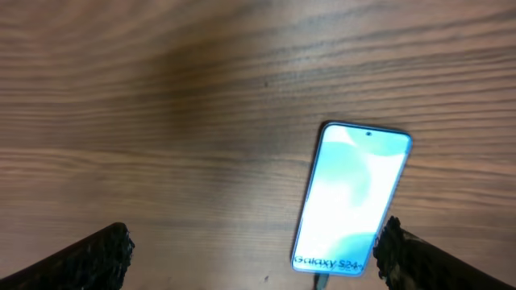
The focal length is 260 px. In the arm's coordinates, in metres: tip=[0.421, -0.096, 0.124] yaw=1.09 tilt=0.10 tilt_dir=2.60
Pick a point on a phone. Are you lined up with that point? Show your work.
Phone: pixel (363, 151)
Going straight down, the gripper lands at: (256, 131)
Gap right in the image ≈ 0.088 m
Gap up in the image ≈ -0.015 m
Image right, in the arm's axes = (cos(yaw), sin(yaw)) = (cos(1.09), sin(1.09)) = (0.462, 0.887)
Image up, in the arm's axes = (-sin(yaw), cos(yaw)) = (-0.887, 0.462)
Move = gap right · image right + gap up · image up = 0.088 · (0.462, 0.887) + (-0.015) · (-0.887, 0.462) = (0.054, 0.071) m
Goal = tip + move = (0.421, -0.096) + (0.054, 0.071) = (0.475, -0.025) m
Length of the move = √(0.054² + 0.071²) = 0.089 m
Lined up (within 0.02 m)? 0.089 ≥ 0.02, so no
